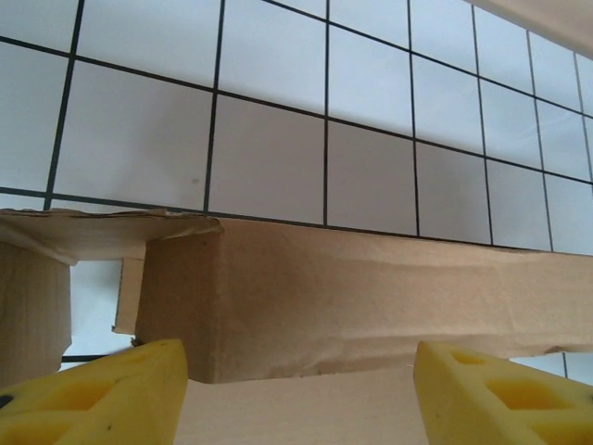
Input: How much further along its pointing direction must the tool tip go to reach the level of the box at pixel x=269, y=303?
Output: 1.8 centimetres.
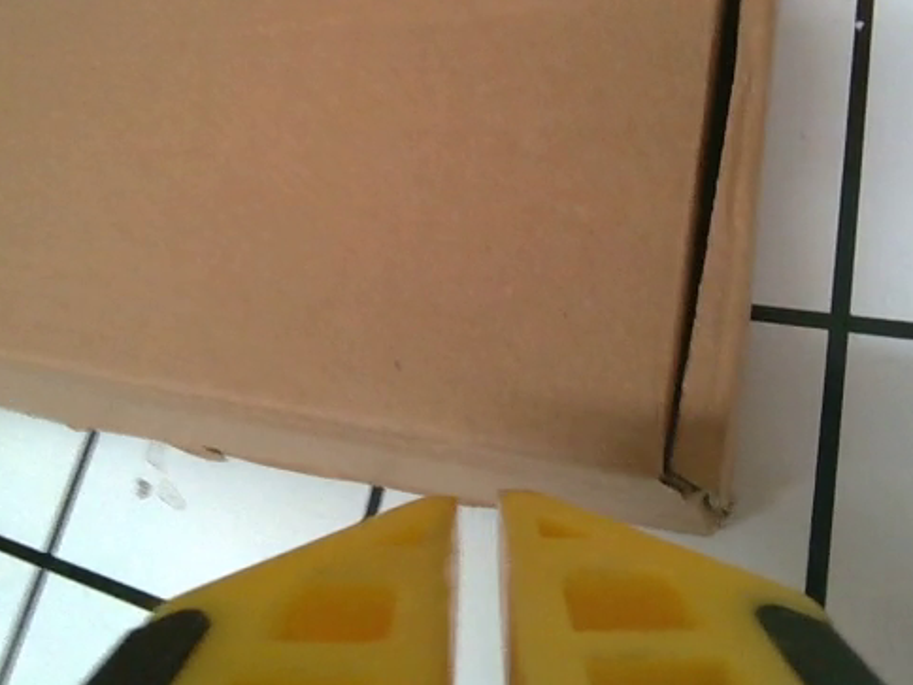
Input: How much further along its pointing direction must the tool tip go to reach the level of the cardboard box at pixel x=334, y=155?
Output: 8.5 centimetres.
